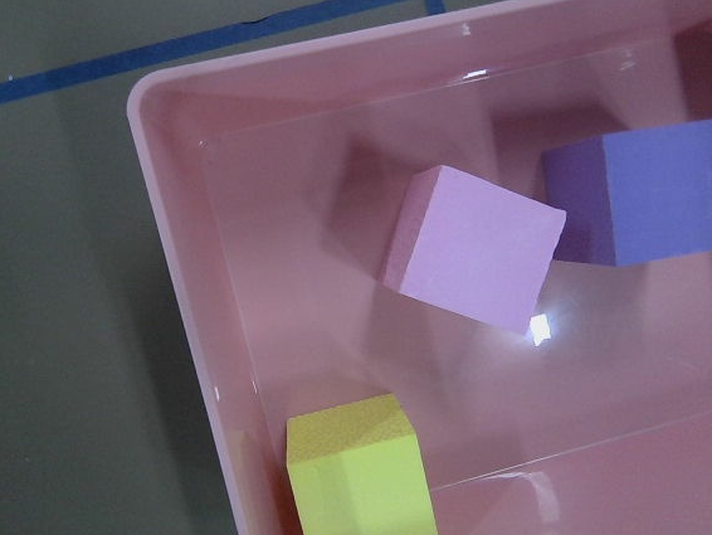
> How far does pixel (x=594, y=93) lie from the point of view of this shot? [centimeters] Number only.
33.6
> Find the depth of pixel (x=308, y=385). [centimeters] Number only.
33.8
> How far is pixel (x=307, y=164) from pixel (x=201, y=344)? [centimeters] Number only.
13.8
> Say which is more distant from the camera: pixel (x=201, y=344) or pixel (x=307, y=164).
pixel (x=307, y=164)
